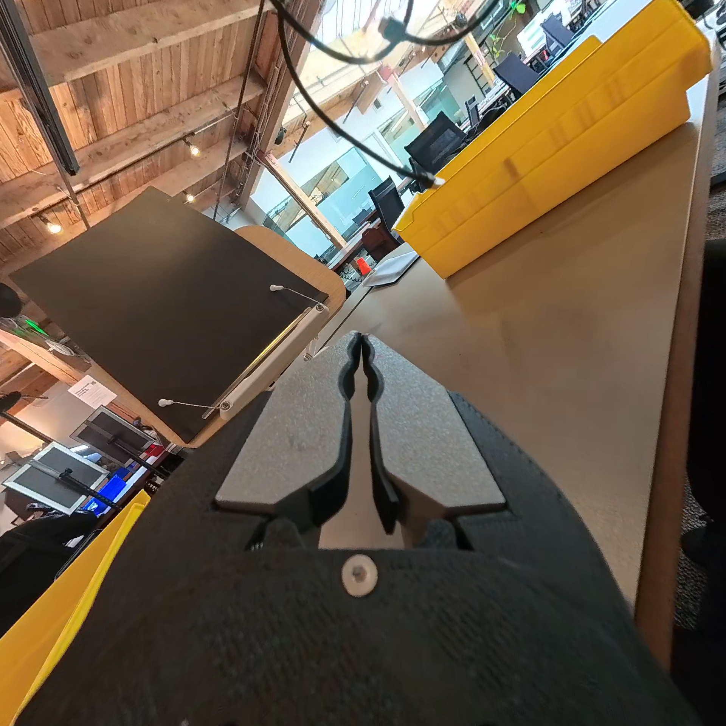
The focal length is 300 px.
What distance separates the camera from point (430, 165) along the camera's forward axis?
6.836 ft

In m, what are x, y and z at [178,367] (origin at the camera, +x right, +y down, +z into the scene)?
(-0.258, 0.006, 0.426)

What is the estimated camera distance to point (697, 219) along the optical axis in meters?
0.200

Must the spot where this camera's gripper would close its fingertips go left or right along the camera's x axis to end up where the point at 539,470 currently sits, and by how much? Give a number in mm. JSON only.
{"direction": "right", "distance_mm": 42}

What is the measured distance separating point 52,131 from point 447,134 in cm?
315.7

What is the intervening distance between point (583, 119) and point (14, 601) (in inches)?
100.04

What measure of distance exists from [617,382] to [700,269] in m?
0.101

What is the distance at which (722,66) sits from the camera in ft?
6.293

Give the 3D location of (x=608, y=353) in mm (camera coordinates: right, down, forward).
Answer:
(135, -5, 167)

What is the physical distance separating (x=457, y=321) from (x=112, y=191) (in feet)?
18.978

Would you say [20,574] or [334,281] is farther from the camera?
[20,574]

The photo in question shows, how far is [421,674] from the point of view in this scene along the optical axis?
0.132 ft

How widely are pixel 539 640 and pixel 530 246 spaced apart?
35.7cm

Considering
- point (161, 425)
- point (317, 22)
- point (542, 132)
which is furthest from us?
point (317, 22)

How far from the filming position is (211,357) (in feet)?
1.421

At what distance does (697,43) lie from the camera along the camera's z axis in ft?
0.790

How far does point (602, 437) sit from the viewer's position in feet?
0.453

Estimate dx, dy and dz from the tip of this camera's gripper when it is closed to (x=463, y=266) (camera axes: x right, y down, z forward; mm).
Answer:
(137, -117, 263)

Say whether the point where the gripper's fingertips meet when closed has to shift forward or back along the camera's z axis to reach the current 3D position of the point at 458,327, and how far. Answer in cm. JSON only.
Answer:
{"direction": "forward", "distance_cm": 15.6}

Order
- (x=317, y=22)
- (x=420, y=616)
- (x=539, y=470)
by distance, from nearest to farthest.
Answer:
(x=420, y=616)
(x=539, y=470)
(x=317, y=22)

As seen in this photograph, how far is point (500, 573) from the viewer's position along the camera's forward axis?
50mm

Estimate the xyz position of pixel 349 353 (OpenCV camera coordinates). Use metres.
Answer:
(-0.005, -0.004, 0.116)

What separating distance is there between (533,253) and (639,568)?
0.286 metres

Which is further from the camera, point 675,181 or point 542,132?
point 542,132

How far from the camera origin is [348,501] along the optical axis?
23.3 centimetres

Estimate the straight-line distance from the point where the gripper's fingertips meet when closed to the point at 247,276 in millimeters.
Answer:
405

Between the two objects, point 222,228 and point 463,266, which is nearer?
point 463,266
